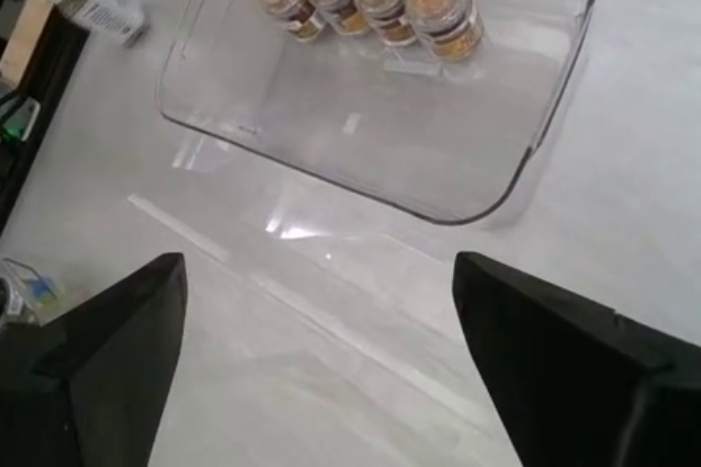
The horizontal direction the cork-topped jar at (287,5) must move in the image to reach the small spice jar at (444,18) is right.
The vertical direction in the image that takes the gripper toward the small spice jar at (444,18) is up.
